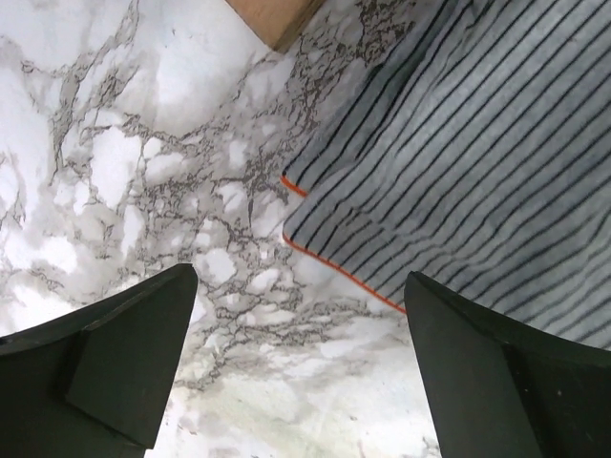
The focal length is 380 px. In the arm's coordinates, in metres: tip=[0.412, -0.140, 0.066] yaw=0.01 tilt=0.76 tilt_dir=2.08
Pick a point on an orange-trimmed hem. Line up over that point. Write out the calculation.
Orange-trimmed hem: pixel (331, 264)
Where the gripper would land: (331, 253)
Offset right in the image: about -0.001 m
Offset up in the image: about -0.007 m
Image right, in the arm's axes = (cos(yaw), sin(yaw)) = (cos(0.01), sin(0.01)) = (1.000, 0.010)
Image up, in the arm's axes = (-sin(yaw), cos(yaw)) = (-0.010, 1.000)
Move = offset right * image right + offset up * image up = -0.001 * (1.000, 0.010) + (-0.007) * (-0.010, 1.000) = (-0.001, -0.007) m
Goal = tip + move = (0.412, -0.140) + (-0.001, -0.007) = (0.411, -0.147) m
Length of the move = sqrt((-0.001)^2 + (-0.007)^2) = 0.007 m
Lined up to begin with (within 0.02 m)? 0.007 < 0.02, so yes
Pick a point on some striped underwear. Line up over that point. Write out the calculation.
Striped underwear: pixel (461, 169)
Where the gripper would land: (331, 253)
Offset right in the image: about 0.057 m
Offset up in the image: about 0.043 m
Image right, in the arm's axes = (cos(yaw), sin(yaw)) = (cos(0.01), sin(0.01)) = (1.000, 0.010)
Image up, in the arm's axes = (-sin(yaw), cos(yaw)) = (-0.010, 1.000)
Move = offset right * image right + offset up * image up = 0.057 * (1.000, 0.010) + 0.043 * (-0.010, 1.000) = (0.057, 0.044) m
Goal = tip + move = (0.412, -0.140) + (0.057, 0.044) = (0.469, -0.096) m
Length of the move = sqrt(0.057^2 + 0.044^2) = 0.072 m
Lined up to begin with (within 0.02 m)? 0.072 >= 0.02, so no
